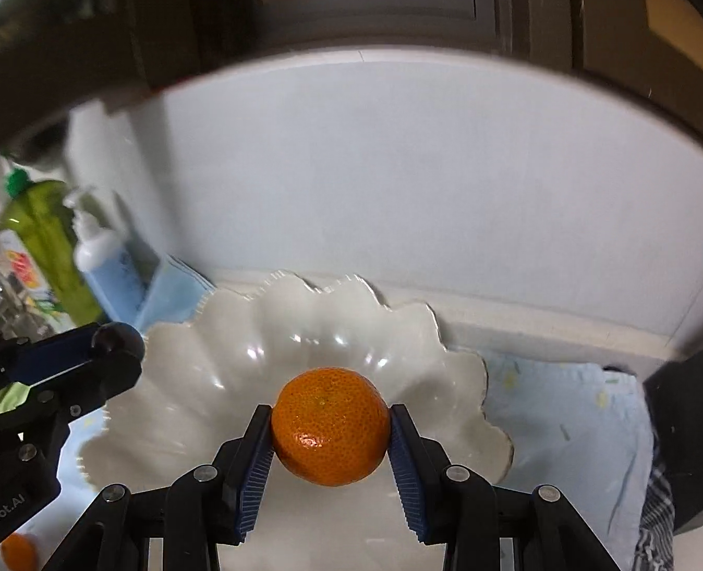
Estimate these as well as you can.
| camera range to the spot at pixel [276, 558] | 0.145 m. |
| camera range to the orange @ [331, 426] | 0.094 m. |
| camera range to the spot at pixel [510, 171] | 0.188 m. |
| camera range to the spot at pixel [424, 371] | 0.222 m. |
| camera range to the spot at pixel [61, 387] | 0.075 m. |
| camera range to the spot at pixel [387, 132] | 0.195 m. |
